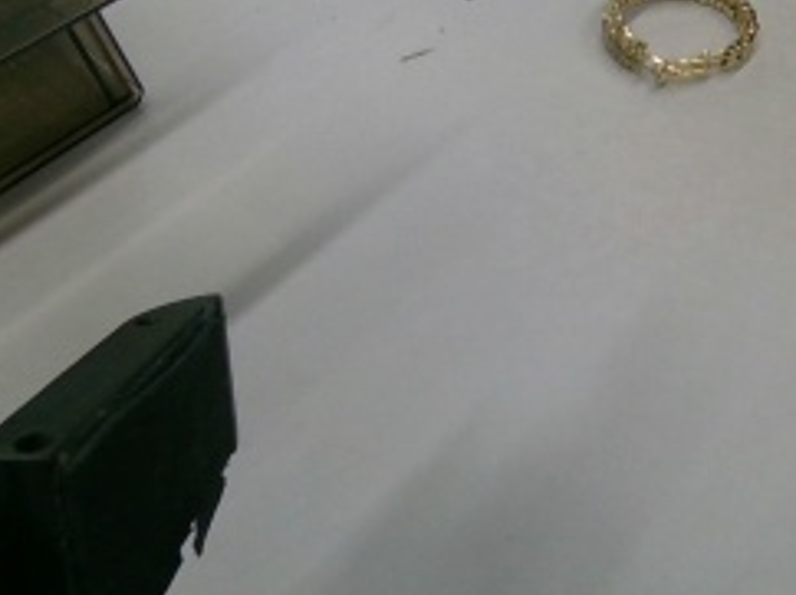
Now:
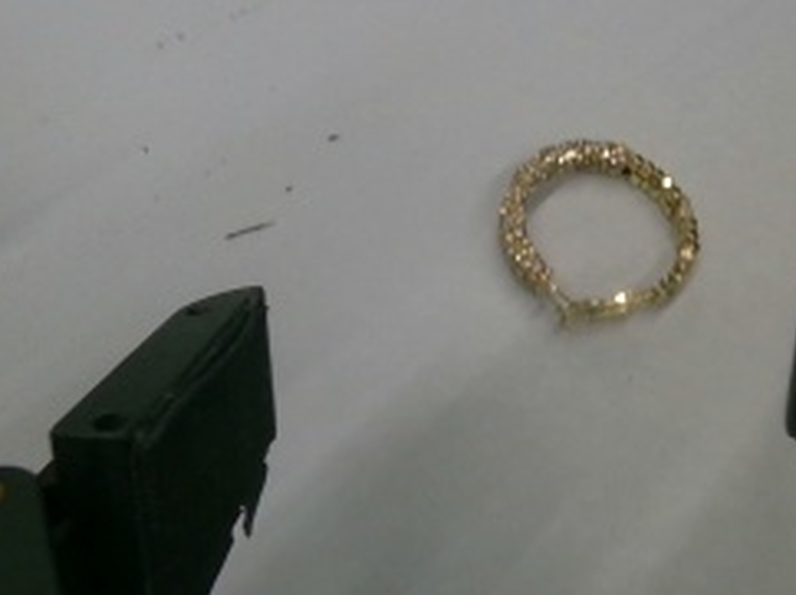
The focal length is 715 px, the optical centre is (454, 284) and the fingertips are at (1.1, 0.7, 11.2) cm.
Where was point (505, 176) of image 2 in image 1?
[603, 3]
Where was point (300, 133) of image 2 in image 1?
out of view
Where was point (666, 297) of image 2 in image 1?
[736, 61]
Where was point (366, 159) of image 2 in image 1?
[496, 8]
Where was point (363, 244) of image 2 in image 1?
[500, 55]
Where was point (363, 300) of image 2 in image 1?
[505, 85]
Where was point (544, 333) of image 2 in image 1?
[644, 93]
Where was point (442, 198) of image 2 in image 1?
[556, 21]
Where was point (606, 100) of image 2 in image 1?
out of view
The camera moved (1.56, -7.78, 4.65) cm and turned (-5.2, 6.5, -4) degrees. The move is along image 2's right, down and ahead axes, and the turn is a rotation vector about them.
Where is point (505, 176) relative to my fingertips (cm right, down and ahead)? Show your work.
In image 1: (603, 3)
Lens distortion: small
Without the rotation = (603, 3) rotated by (5.2, -6.5, 4) degrees = (546, -60)
Parallax in y = -60 - 176 = -236 px
Pixels from centre = -60 - 284 = -344 px
Depth = (focal length * move down - pixels from centre * move ahead) / parallax = (715 * (-7.78) - (-344) * 4.65) / (-236) = (-5562.7 - (-1599.6)) / (-236) = -3963.1 / (-236) = 16.8 cm
Right of the camera = (x - centre x) * depth / focal length = (505 - 454) * 16.8 / 715 = 1.2 cm
Down from the camera = (y - centre y) * depth / focal length = (176 - 284) * 16.8 / 715 = -2.5 cm
From the fingertips = (right, down, depth) - fingertips = (1.2, -2.5, 16.8) - (1.1, 0.7, 11.2) = (0.1, -3.2, 5.6) cm
Between the fingers? no
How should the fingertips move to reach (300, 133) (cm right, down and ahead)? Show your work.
In image 1: out of view, so can't triangulate
Depth by eye ~ 17.4 cm
Right of the camera = (x - centre x) * depth / focal length = (300 - 454) * 17.4 / 715 = -3.7 cm
Down from the camera = (y - centre y) * depth / focal length = (133 - 284) * 17.4 / 715 = -3.7 cm
From the fingertips = (right, down, depth) - fingertips = (-3.7, -3.7, 17.4) - (1.1, 0.7, 11.2) = (-4.8, -4.4, 6.2) cm
Between the fingers? no
